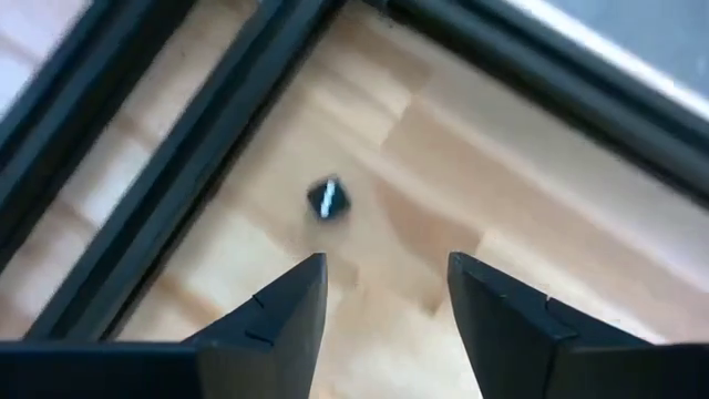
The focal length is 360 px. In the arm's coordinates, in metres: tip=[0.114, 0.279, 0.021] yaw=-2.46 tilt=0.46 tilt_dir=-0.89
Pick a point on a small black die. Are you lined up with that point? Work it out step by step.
Small black die: at (328, 200)
Where the gripper would land: (383, 260)
Error right in the picture ≈ -0.021 m
Error up in the picture ≈ 0.022 m
Picture right, in the arm's axes = (cos(yaw), sin(yaw)) = (cos(-2.46), sin(-2.46)) = (-0.777, -0.630)
Picture up, in the arm's axes = (-sin(yaw), cos(yaw)) = (0.630, -0.777)
Move = error right · picture right + error up · picture up = -0.021 · (-0.777, -0.630) + 0.022 · (0.630, -0.777) = (0.030, -0.004) m
Target = tip + move = (0.114, 0.279) + (0.030, -0.004) = (0.144, 0.275) m
Distance to move = √(0.030² + (-0.004)²) = 0.030 m
Lined up (within 0.02 m)? 0.030 ≥ 0.02, so no
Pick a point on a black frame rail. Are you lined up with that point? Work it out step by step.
Black frame rail: at (68, 104)
Where the gripper would land: (383, 260)
Error right in the picture ≈ -0.118 m
Error up in the picture ≈ 0.058 m
Picture right, in the arm's axes = (cos(yaw), sin(yaw)) = (cos(-2.46), sin(-2.46)) = (-0.777, -0.630)
Picture up, in the arm's axes = (-sin(yaw), cos(yaw)) = (0.630, -0.777)
Move = error right · picture right + error up · picture up = -0.118 · (-0.777, -0.630) + 0.058 · (0.630, -0.777) = (0.128, 0.029) m
Target = tip + move = (0.114, 0.279) + (0.128, 0.029) = (0.242, 0.308) m
Distance to move = √(0.128² + 0.029²) = 0.131 m
Lined up (within 0.02 m)? 0.131 ≥ 0.02, so no
